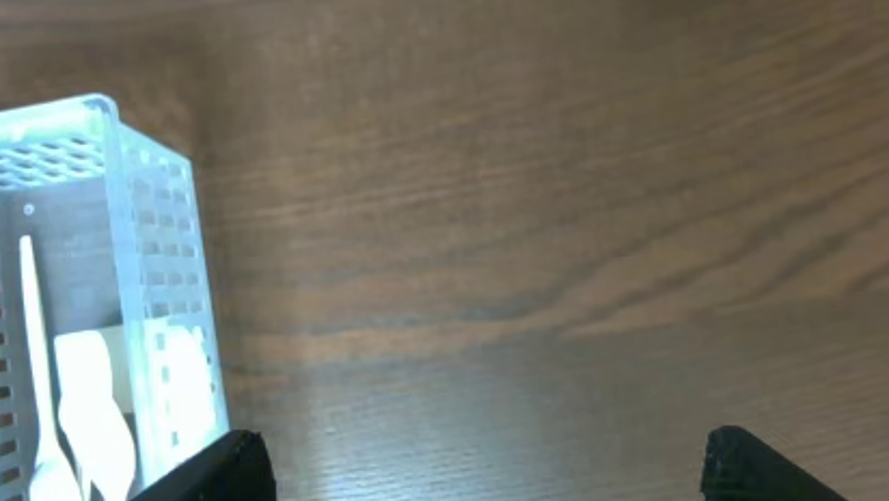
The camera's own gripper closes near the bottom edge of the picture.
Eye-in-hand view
Do we move right or left to line up with the white spoon at <57, 499>?
a: left
b: right
=> a
How far do you have to raise or lower the gripper, in its own frame, to point straight at the white spoon at <57, 499>?
a: down by 19.5 centimeters
b: up by 19.5 centimeters
=> a
The white spoon at <57, 499>: still ahead of the fingertips after they advance 7.9 centimeters in the direction they face?
a: No
b: Yes
=> b
